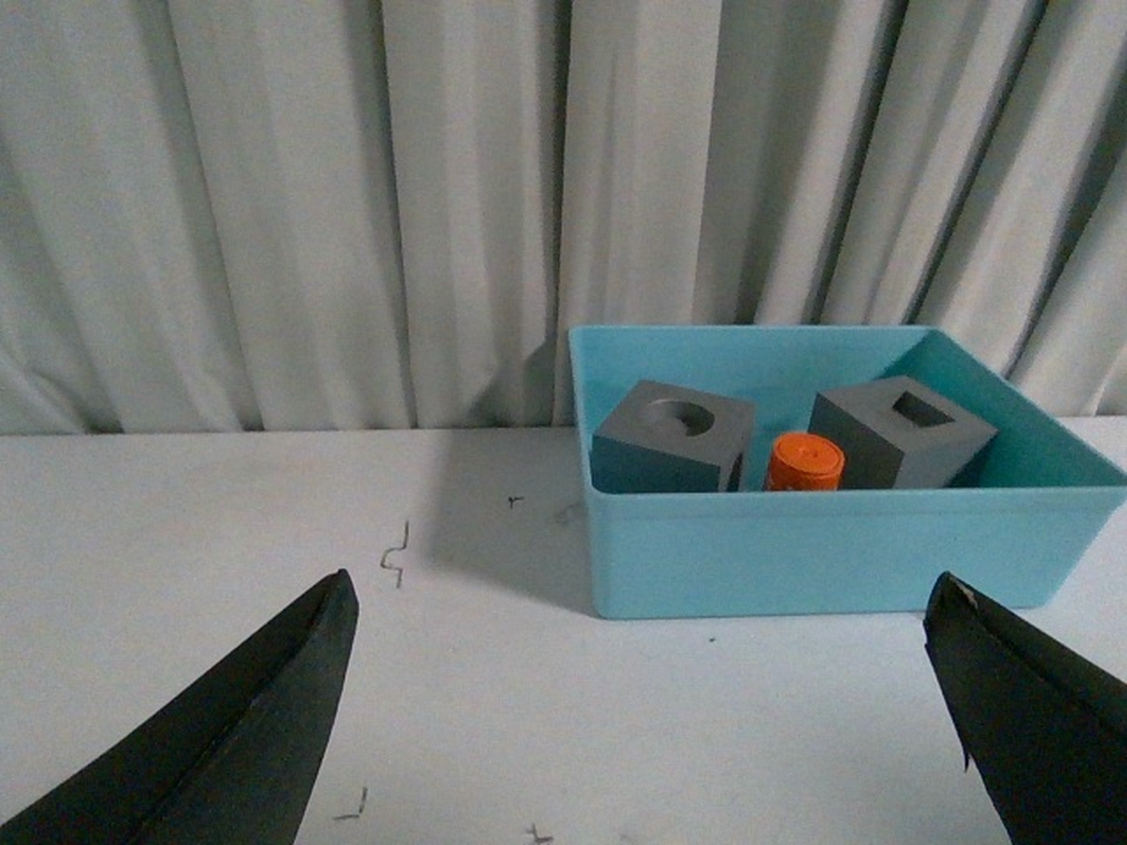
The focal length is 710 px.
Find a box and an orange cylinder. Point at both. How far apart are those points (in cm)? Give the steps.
Box: pixel (749, 553), depth: about 40.4 cm
Orange cylinder: pixel (807, 462), depth: about 44.7 cm
Offset across the image: about 7.0 cm
Depth offset = 44.7 - 40.4 = 4.3 cm
Total distance = sqrt(offset across the image^2 + depth offset^2) = sqrt(7.0^2 + 4.3^2) = 8.2 cm
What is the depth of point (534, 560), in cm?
48.4
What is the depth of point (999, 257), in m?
0.572
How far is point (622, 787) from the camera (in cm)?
34.3
